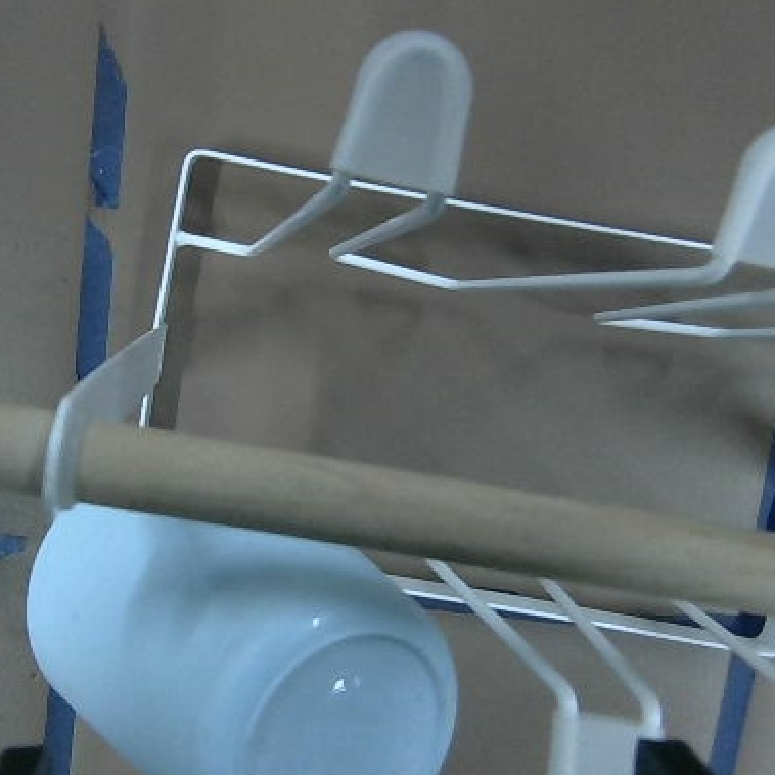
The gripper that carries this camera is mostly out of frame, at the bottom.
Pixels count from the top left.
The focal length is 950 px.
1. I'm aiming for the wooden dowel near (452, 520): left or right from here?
right
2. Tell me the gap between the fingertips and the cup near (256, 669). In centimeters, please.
around 2.2 centimeters
